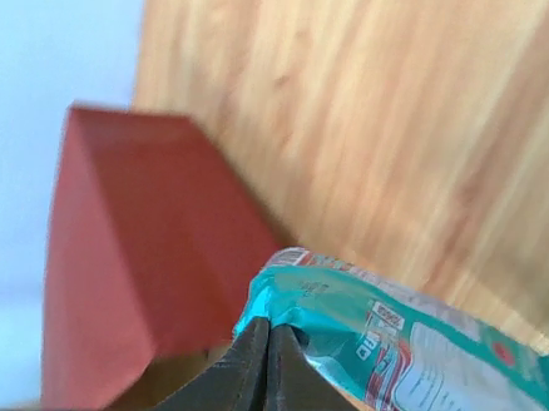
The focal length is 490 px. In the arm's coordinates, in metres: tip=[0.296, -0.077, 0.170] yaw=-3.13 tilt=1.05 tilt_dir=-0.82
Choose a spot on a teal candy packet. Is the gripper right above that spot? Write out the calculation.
Teal candy packet: pixel (390, 345)
Where the gripper would land: (517, 271)
Gap right in the image ≈ 0.024 m, after correcting for the viewing angle (in raw pixels, the point is left of the landing spot)
Gap up in the image ≈ -0.004 m
Image right, in the arm's axes = (cos(yaw), sin(yaw)) = (cos(-3.13), sin(-3.13)) = (-1.000, -0.012)
Image up, in the arm's axes = (-sin(yaw), cos(yaw)) = (0.012, -1.000)
Move = gap right × image right + gap up × image up = 0.024 × (-1.000, -0.012) + (-0.004) × (0.012, -1.000) = (-0.024, 0.004) m
Target = tip + move = (0.296, -0.077) + (-0.024, 0.004) = (0.272, -0.073) m
Length of the move = √((-0.024)² + 0.004²) = 0.024 m
Lined up (within 0.02 m)? 0.024 ≥ 0.02, so no
